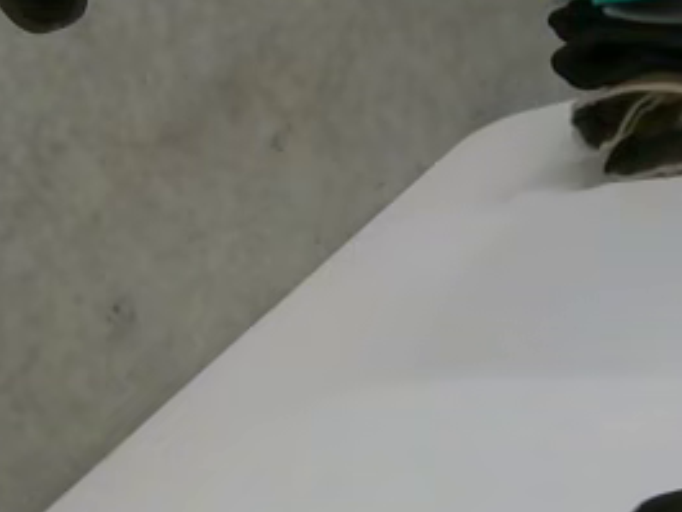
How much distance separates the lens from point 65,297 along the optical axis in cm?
71.3

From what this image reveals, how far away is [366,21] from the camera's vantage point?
3.059ft

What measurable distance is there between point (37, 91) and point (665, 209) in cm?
43.0

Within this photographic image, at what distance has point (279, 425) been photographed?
60.8 cm

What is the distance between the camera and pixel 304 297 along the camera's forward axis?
809 millimetres

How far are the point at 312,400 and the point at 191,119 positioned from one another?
11.07 inches

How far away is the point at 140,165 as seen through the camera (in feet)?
2.50

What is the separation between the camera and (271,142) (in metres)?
0.85

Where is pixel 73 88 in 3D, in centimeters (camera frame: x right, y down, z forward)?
(-18.7, -11.8, 73.4)

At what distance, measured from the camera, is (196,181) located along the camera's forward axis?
79.4 centimetres

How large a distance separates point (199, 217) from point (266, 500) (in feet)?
1.02

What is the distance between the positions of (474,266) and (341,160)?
253 mm

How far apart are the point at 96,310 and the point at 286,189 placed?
0.654 ft

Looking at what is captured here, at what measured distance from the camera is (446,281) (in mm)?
676

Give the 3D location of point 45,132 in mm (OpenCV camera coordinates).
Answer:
(-202, -85, 716)

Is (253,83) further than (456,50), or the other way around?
(456,50)

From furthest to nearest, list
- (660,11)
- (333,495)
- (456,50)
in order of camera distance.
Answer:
(456,50), (660,11), (333,495)

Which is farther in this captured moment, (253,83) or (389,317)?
(253,83)

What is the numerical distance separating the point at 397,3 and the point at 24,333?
1.562 feet

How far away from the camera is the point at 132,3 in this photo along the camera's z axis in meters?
0.77

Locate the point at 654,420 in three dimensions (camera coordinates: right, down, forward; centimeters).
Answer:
(13.3, 7.0, 41.9)

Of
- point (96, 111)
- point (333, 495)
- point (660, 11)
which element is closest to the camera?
point (333, 495)

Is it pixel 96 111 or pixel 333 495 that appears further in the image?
pixel 96 111
